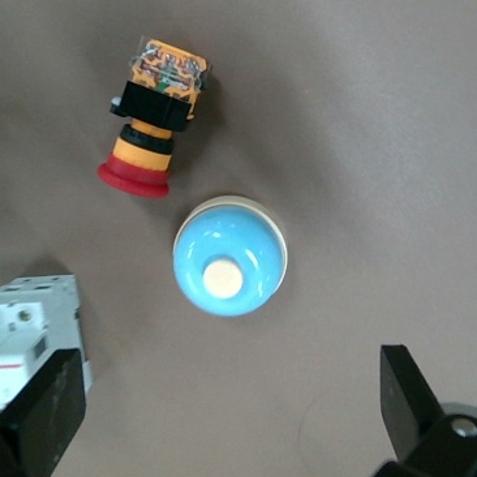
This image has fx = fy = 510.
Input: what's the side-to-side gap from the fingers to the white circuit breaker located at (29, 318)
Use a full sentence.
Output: Seen from the wrist camera, the white circuit breaker located at (29, 318) is offset from the fingertips by 11.1 centimetres to the left.
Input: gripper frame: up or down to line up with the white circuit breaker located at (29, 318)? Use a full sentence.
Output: To aim directly at the white circuit breaker located at (29, 318), the end effector must shift, in its own frame, down.
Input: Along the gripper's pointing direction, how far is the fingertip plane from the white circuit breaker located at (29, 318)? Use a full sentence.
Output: To be level with the white circuit breaker located at (29, 318), the gripper must still advance 9.6 centimetres.
